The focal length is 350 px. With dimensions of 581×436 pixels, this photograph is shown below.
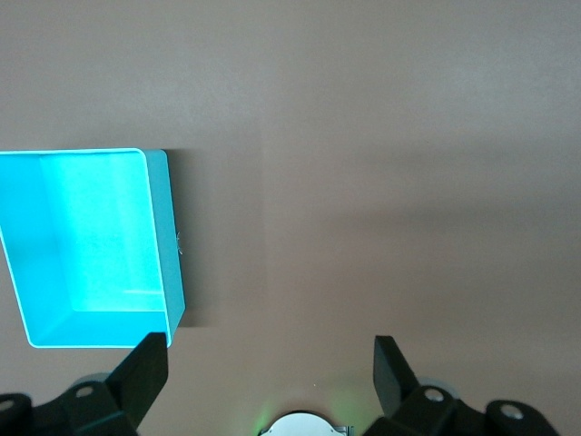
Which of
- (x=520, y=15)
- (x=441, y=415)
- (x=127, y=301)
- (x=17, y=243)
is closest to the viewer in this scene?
(x=441, y=415)

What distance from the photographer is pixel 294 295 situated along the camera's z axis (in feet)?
2.124

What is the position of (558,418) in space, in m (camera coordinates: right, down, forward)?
(0.532, 0.393, 0.702)

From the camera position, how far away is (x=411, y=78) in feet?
1.773

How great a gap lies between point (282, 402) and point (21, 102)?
72.0 cm

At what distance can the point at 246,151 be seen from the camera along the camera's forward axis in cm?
58.0

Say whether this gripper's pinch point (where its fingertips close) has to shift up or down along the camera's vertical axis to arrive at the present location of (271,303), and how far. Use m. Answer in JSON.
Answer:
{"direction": "down", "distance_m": 0.090}

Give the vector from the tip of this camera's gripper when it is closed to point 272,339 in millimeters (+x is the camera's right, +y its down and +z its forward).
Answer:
(-29, 163, 510)

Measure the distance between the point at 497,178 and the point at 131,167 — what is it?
613mm

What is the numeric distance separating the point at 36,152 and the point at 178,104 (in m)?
0.214

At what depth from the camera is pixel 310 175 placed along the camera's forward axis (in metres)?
0.587

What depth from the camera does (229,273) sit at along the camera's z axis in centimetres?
64.1

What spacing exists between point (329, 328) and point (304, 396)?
16.5cm

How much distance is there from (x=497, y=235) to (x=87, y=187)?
2.353 ft

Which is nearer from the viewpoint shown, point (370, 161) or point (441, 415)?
point (441, 415)

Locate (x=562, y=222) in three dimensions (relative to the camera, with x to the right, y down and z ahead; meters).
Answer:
(0.458, 0.002, 0.594)

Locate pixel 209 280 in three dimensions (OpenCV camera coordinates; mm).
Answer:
(-154, 107, 645)

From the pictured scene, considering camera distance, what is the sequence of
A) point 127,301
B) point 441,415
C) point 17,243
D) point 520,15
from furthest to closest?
point 127,301 → point 17,243 → point 520,15 → point 441,415

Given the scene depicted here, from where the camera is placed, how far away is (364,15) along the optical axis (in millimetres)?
519

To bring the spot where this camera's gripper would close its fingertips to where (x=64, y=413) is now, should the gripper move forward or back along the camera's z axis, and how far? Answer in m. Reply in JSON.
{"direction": "back", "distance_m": 0.068}

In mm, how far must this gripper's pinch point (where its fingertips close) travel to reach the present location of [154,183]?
434

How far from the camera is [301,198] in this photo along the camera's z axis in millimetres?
598

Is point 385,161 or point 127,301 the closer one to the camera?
point 385,161

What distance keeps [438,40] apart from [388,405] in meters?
0.554

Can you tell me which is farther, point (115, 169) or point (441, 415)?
point (115, 169)

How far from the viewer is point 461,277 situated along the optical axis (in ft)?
2.056

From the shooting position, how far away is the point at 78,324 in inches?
25.26
